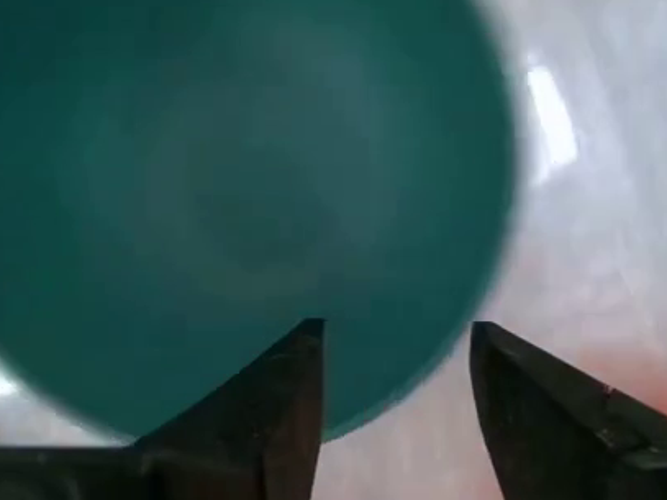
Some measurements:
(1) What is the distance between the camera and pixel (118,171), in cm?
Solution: 21.0
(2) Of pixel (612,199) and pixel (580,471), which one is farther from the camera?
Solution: pixel (612,199)
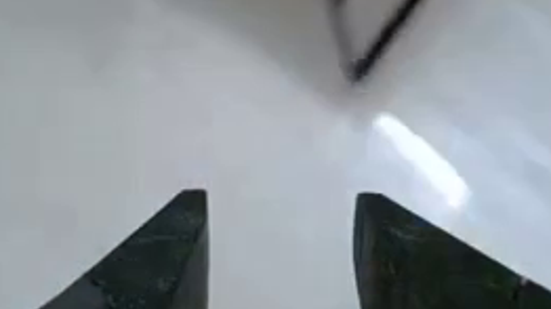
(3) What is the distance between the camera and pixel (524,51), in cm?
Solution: 51.2
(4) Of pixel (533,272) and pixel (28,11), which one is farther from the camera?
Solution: pixel (28,11)
